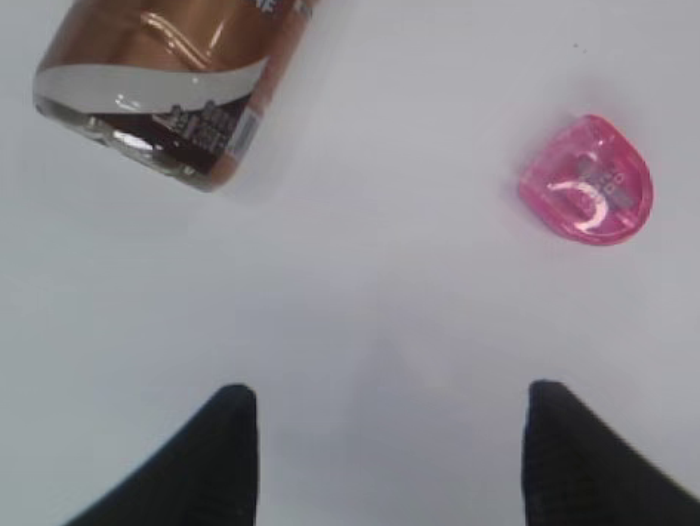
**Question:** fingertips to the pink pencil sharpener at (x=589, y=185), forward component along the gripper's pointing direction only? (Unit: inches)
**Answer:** 5.2 in

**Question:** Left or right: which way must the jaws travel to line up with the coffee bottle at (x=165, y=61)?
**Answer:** left

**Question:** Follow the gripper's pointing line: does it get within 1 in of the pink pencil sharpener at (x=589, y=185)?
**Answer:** no

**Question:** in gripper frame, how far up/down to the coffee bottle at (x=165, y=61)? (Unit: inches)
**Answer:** up 2.0 in

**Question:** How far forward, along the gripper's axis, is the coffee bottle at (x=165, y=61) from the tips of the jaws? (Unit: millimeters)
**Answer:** 82 mm

